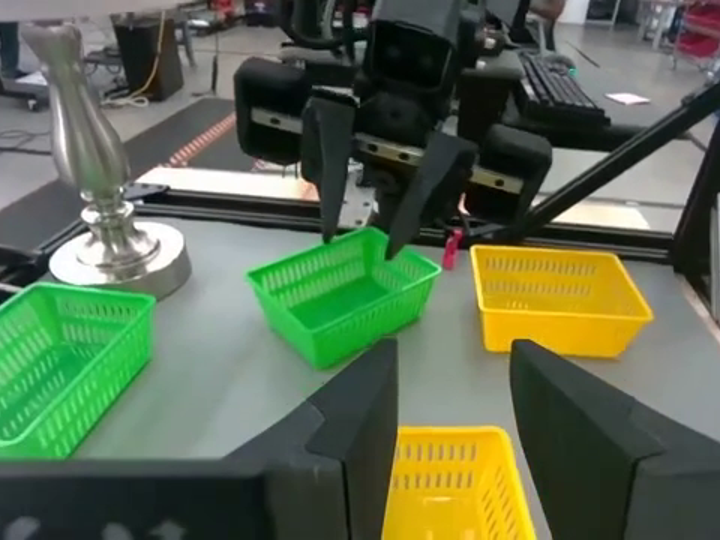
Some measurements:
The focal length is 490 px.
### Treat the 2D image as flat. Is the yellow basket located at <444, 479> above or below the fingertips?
below

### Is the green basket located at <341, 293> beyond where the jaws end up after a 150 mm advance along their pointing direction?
yes

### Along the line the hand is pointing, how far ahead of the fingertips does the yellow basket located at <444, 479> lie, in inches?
about 6.1 in

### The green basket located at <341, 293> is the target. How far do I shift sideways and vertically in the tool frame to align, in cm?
left 8.7 cm, down 14.0 cm

